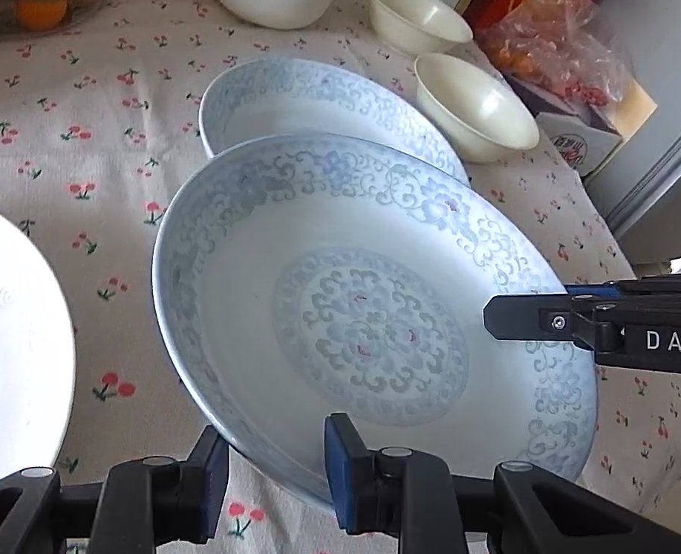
true distance the spot at pixel (x=287, y=365) to the spot at pixel (x=113, y=153) ... 18.0 centimetres.
true distance the spot at pixel (x=264, y=510) to the spot at pixel (x=331, y=31) ... 41.7 centimetres.
true distance the spot at pixel (x=292, y=349) to the spot at pixel (x=7, y=335) ... 12.1 centimetres.
distance camera to the spot at pixel (x=113, y=153) ... 28.4 centimetres.
the spot at pixel (x=292, y=349) observed depth ... 18.4 centimetres.
